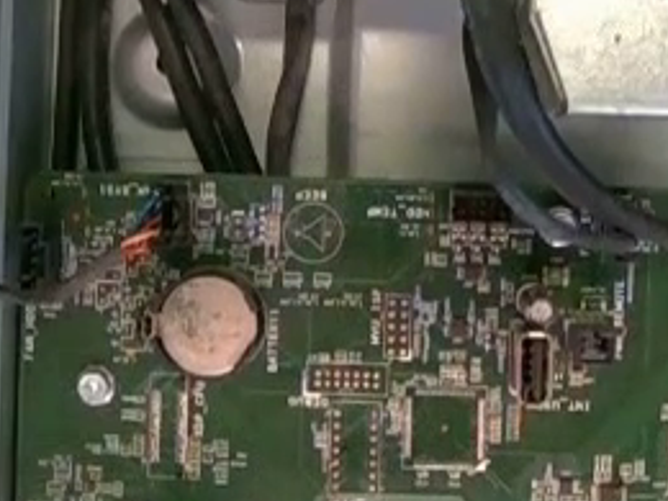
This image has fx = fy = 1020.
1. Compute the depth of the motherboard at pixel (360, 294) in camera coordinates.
21.2 centimetres
